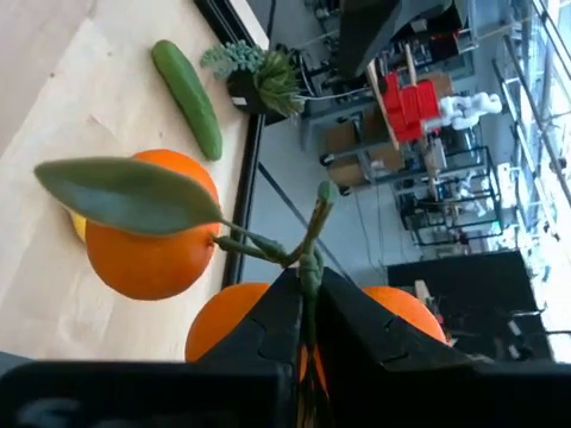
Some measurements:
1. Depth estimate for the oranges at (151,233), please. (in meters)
Close to 0.10 m.
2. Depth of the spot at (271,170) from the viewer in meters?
It's roughly 2.69 m from the lens.
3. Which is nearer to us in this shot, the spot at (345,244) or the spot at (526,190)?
The spot at (345,244) sits closer.
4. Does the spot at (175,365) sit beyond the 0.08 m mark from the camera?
No.
